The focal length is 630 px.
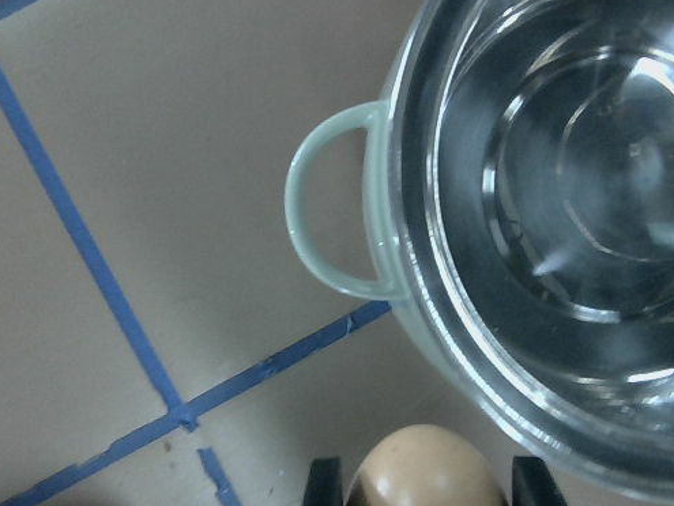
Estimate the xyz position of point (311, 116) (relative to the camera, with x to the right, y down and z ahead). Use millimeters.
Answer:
(-14, -75, 348)

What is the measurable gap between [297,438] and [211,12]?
0.24 m

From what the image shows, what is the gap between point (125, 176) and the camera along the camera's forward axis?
1.148 ft

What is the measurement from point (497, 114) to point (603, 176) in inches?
2.52

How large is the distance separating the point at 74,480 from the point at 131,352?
7.7 centimetres

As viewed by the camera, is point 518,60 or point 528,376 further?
point 518,60

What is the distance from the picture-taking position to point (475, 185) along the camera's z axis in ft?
1.03

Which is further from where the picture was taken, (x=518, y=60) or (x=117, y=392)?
(x=117, y=392)

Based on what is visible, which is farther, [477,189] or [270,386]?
[270,386]

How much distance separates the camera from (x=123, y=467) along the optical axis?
35.2 cm

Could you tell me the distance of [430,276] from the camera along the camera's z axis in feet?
0.71

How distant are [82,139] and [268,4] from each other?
12.4cm

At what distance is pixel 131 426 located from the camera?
35.1 centimetres

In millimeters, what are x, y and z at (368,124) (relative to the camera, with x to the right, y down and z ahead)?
(12, -47, 231)

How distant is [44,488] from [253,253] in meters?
0.17

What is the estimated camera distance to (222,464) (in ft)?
1.15

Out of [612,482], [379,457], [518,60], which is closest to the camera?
[379,457]

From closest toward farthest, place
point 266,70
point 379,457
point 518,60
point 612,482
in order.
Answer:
point 379,457, point 612,482, point 518,60, point 266,70

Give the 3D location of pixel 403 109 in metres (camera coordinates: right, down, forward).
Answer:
(0.023, -0.049, 0.215)

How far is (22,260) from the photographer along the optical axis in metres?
0.35

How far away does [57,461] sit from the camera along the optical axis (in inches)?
13.86

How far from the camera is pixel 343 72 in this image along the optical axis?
0.35 meters

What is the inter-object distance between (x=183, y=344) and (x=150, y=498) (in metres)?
0.09
